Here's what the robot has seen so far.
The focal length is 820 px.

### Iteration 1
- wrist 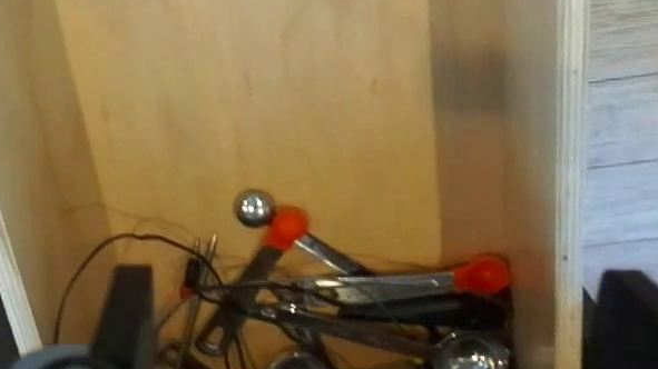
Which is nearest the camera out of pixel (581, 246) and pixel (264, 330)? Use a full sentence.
Looking at pixel (581, 246) and pixel (264, 330), what sits nearer the lens is pixel (581, 246).
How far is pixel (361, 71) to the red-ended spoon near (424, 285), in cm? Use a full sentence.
The Euclidean distance from pixel (361, 71) to the red-ended spoon near (424, 285) measures 12.4 centimetres.

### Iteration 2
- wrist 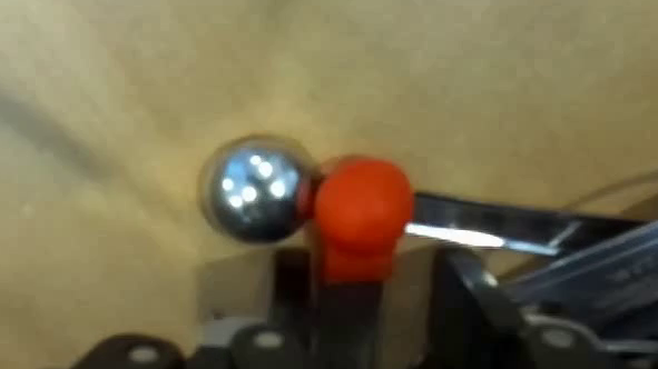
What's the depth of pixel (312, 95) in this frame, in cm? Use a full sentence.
Seen from the camera, pixel (312, 95) lies at a depth of 15.6 centimetres.
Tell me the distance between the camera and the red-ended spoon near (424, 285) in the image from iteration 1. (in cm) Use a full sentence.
The range from the camera to the red-ended spoon near (424, 285) in the image from iteration 1 is 46.0 centimetres.
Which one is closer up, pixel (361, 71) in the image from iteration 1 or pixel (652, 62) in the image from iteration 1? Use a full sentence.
Of pixel (361, 71) in the image from iteration 1 and pixel (652, 62) in the image from iteration 1, the lower depth value goes to pixel (361, 71) in the image from iteration 1.
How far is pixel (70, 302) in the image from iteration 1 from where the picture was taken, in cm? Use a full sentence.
Pixel (70, 302) in the image from iteration 1 is at a depth of 41.3 centimetres.
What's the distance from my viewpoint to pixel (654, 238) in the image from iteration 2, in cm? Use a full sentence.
From the lens, pixel (654, 238) in the image from iteration 2 is about 16.5 centimetres away.
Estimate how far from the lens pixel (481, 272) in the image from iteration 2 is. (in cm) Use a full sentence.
Along the camera's viewing axis, pixel (481, 272) in the image from iteration 2 is 15.7 centimetres out.
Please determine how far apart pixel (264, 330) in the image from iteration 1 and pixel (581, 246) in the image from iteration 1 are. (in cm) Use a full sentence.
From pixel (264, 330) in the image from iteration 1 to pixel (581, 246) in the image from iteration 1 it is 18.6 centimetres.
